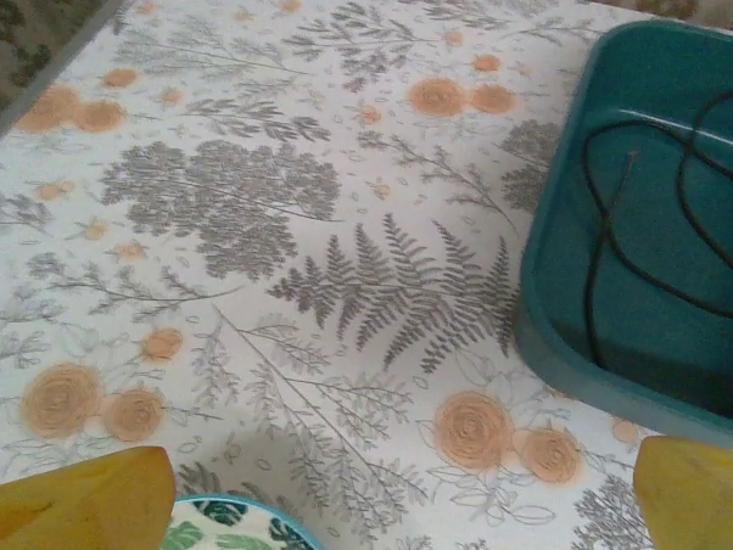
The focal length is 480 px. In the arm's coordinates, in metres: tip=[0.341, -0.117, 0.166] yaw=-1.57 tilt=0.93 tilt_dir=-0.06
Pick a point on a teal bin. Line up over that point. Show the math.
Teal bin: pixel (683, 362)
Where the gripper would land: (378, 508)
Error right in the image ≈ 0.168 m
Error up in the image ≈ 0.072 m
Image right, in the arm's axes = (cos(yaw), sin(yaw)) = (cos(-1.57), sin(-1.57)) = (0.001, -1.000)
Image up, in the arm's axes = (-sin(yaw), cos(yaw)) = (1.000, 0.001)
Move = error right · image right + error up · image up = 0.168 · (0.001, -1.000) + 0.072 · (1.000, 0.001) = (0.072, -0.168) m
Target = tip + move = (0.341, -0.117) + (0.072, -0.168) = (0.413, -0.285) m
Distance to move = √(0.072² + (-0.168)²) = 0.183 m
Lined up before moving (within 0.02 m)? 0.183 ≥ 0.02, so no
